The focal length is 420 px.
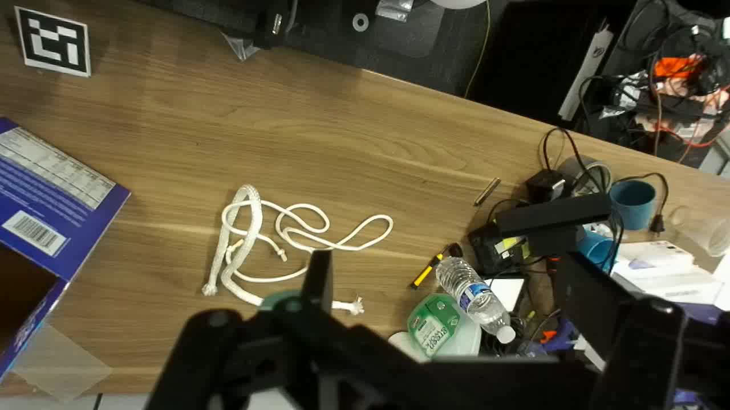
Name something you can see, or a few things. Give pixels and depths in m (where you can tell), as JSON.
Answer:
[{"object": "box", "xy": [57, 181], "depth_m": 0.468}, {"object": "ropes", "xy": [257, 219]}]

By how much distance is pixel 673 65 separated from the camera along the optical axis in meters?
1.04

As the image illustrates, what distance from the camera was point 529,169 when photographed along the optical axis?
75.4 cm

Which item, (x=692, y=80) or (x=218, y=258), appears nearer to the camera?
(x=218, y=258)

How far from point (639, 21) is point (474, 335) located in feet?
2.82

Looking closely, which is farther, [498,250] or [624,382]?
[498,250]

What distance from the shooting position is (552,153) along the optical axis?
75.1cm

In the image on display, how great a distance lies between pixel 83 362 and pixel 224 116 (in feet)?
1.50

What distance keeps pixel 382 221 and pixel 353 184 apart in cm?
8.7

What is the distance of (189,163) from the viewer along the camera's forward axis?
59.1 centimetres

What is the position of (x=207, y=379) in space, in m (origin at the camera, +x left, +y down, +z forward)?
(0.033, 0.036, 0.087)

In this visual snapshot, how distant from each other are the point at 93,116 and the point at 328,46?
314mm

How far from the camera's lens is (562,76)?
111.6cm

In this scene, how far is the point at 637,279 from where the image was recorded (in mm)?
801

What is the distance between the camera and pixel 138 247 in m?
0.62

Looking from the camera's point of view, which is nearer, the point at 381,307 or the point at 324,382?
the point at 324,382

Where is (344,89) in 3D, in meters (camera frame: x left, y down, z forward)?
(0.032, -0.172, 0.610)

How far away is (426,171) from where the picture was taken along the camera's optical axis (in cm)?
69.7
